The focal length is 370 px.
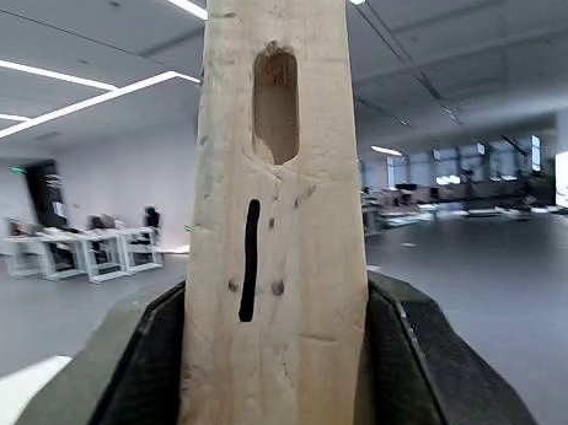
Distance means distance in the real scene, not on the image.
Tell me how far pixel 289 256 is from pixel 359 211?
0.02 m

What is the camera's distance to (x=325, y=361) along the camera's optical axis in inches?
2.85

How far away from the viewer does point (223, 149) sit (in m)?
0.09

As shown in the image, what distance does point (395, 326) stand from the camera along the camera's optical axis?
0.07 m

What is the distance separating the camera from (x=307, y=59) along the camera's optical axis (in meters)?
0.10

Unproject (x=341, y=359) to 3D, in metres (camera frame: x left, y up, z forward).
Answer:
(-0.012, -0.030, 0.072)

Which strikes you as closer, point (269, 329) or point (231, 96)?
point (269, 329)

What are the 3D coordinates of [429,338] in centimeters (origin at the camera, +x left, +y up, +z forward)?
(-2.4, -2.1, 6.1)

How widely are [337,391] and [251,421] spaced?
0.059 feet

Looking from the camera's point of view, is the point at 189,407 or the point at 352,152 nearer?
the point at 189,407

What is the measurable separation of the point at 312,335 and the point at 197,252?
3.1 cm

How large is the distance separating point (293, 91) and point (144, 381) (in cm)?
7.9

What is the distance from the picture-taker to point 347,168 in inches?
3.50

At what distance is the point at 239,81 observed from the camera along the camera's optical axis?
0.10 metres

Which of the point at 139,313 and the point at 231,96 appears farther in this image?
the point at 231,96

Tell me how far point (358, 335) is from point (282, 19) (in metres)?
0.08

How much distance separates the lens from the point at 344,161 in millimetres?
90

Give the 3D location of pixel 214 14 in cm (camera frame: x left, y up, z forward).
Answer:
(1.9, 5.2, 10.7)

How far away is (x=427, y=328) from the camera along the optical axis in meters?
0.06

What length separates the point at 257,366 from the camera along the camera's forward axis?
0.07m

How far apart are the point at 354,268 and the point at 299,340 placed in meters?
0.02
